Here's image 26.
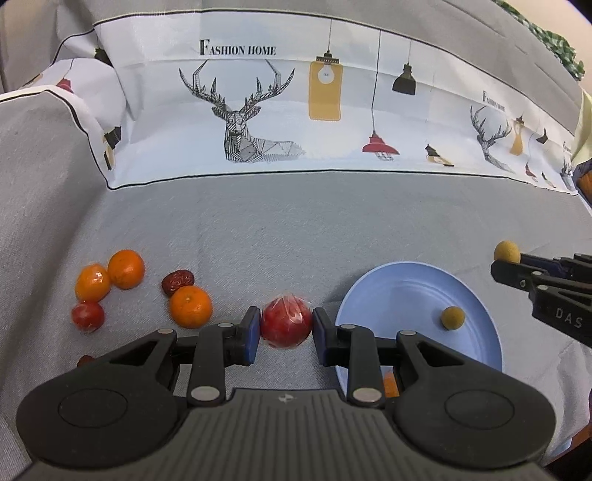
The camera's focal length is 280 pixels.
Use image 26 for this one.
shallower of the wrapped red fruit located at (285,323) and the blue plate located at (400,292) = The wrapped red fruit.
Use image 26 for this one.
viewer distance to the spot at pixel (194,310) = 8 inches.
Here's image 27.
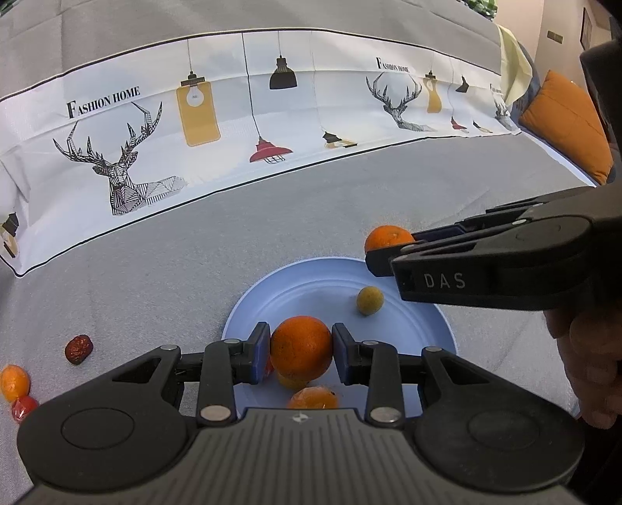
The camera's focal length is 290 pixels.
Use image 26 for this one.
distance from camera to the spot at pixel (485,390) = 2 inches.
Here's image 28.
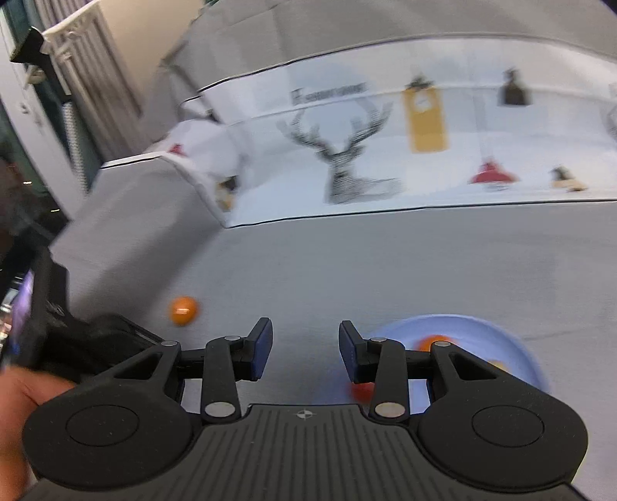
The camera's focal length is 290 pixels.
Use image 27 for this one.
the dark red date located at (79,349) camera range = 8 inches.
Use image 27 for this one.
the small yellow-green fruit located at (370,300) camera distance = 10 inches.
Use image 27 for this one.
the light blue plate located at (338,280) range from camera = 11 inches.
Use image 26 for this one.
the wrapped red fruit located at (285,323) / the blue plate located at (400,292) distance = 7 inches.
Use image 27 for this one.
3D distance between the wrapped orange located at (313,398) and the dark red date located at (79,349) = 8 inches.
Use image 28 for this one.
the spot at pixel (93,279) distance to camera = 11 inches.
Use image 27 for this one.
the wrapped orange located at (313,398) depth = 7 inches.
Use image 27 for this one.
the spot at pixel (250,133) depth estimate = 18 inches.
